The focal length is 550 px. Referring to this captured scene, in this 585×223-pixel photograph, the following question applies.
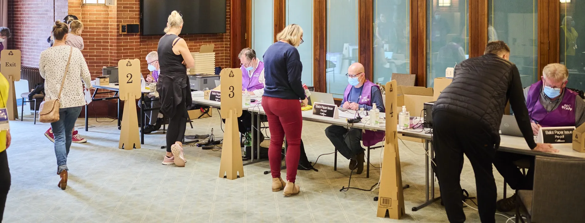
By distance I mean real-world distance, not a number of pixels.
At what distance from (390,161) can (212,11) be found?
6649 mm

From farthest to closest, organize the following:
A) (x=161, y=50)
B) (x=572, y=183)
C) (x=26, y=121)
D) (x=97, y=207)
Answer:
(x=26, y=121) → (x=161, y=50) → (x=97, y=207) → (x=572, y=183)

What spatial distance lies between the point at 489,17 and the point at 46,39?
703 centimetres

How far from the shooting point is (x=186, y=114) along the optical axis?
566 centimetres

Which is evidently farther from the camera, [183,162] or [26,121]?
[26,121]

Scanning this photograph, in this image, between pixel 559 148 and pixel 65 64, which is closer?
pixel 559 148

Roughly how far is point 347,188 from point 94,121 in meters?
5.09

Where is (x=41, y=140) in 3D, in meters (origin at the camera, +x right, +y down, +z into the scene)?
(-3.14, 0.36, 6.93)

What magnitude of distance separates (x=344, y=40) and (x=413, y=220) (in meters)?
5.30

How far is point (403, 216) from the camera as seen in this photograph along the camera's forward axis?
4.09 metres

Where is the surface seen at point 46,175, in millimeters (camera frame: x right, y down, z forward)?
(-2345, 607, 5281)

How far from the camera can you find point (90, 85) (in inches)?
203

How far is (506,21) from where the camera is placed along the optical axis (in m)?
7.27

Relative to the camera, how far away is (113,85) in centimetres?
743

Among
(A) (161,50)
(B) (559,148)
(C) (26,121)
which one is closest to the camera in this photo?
(B) (559,148)

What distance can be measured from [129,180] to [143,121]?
173 cm

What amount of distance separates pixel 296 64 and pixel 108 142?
358 cm

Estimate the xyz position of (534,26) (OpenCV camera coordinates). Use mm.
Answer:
(3074, -1080, 7047)

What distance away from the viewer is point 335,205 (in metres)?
4.38

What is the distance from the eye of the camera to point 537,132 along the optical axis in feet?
13.4

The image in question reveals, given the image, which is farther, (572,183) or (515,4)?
(515,4)

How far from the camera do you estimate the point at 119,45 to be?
8766 mm

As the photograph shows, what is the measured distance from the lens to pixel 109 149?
645 cm
